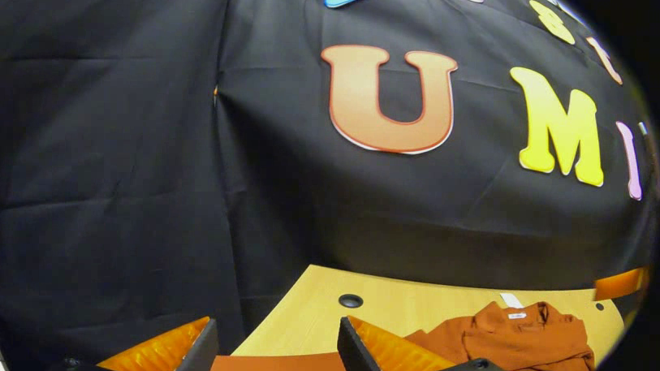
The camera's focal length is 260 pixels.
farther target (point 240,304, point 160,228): point 240,304
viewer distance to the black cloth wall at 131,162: 48 cm
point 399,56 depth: 57 cm
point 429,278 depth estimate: 63 cm
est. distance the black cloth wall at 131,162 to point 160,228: 20 cm
